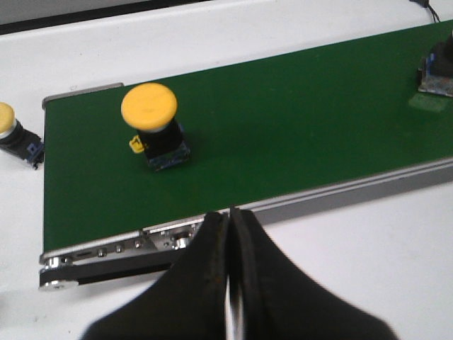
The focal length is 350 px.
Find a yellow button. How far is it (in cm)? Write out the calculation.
Location: (150, 104)
Edge pixels: (121, 106), (176, 106)
Size in pixels = 176 - 121 = 55 px
True size ≈ 3.8 cm
Depth = focal length · true size / size in pixels = 350 · 3.8 / 55 = 24.2 cm
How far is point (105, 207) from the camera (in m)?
0.285
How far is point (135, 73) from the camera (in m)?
0.441
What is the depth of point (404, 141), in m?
0.305
